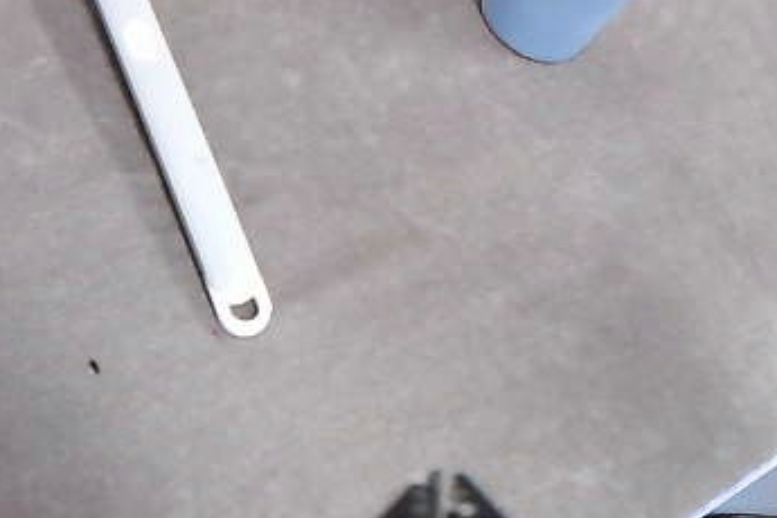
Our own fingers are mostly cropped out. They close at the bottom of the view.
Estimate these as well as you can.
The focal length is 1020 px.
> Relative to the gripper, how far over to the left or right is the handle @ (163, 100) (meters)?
left: 0.10
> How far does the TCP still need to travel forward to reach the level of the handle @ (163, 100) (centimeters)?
27
